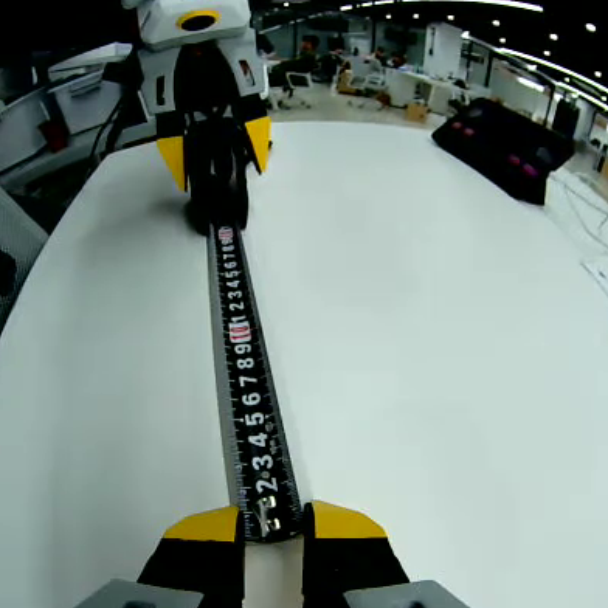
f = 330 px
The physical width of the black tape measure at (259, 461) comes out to 2.5 cm.
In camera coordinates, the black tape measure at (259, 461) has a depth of 13.0 cm.
